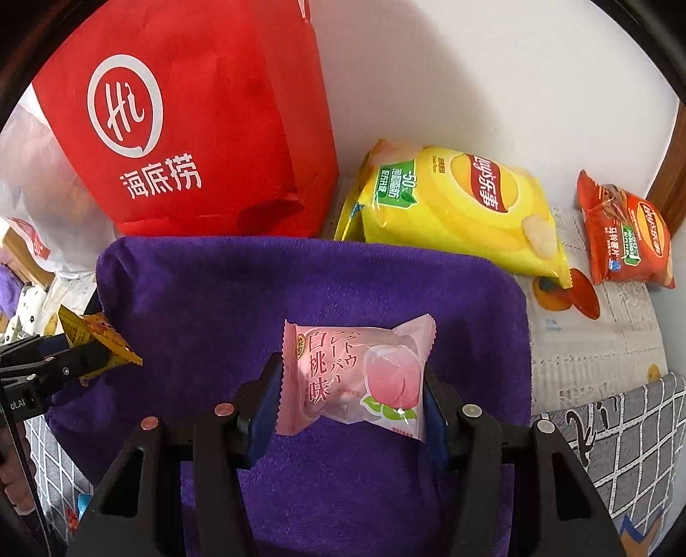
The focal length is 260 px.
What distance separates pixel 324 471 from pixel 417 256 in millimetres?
133

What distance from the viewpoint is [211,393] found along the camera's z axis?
0.14m

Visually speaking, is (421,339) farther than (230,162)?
No

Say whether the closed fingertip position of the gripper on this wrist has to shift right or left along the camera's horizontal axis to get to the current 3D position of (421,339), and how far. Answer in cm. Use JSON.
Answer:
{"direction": "right", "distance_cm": 2.8}

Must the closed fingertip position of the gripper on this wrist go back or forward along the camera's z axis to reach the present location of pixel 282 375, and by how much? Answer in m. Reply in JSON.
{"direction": "back", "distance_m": 0.025}

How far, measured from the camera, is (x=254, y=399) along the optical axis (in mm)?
81

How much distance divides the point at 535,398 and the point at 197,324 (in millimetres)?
238

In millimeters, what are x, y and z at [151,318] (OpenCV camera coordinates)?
(-169, 23, 180)

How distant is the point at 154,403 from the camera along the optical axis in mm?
140

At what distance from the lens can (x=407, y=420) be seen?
0.09 m

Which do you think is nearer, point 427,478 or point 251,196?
point 427,478

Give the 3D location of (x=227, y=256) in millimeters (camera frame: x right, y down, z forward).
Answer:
(-87, -25, 175)

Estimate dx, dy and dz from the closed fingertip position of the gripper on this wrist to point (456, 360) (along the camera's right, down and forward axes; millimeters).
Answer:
(60, 2, 8)

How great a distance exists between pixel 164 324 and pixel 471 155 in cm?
29.3

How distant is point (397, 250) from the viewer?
0.15m

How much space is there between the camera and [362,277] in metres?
0.16

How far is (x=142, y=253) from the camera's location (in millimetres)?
190

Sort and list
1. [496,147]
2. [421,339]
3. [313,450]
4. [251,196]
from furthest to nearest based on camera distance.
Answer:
[496,147], [251,196], [313,450], [421,339]

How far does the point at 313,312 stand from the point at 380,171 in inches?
4.32

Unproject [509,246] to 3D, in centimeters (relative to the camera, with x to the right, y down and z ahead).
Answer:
(11.2, -3.2, 15.8)

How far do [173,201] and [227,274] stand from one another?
0.07 metres

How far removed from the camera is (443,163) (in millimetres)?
178

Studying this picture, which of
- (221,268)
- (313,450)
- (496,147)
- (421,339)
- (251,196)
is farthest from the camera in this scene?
(496,147)

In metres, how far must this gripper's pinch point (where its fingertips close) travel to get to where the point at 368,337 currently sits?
0.03

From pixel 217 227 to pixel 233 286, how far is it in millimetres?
47

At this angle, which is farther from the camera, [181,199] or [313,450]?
[181,199]

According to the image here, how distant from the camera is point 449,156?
0.18 meters
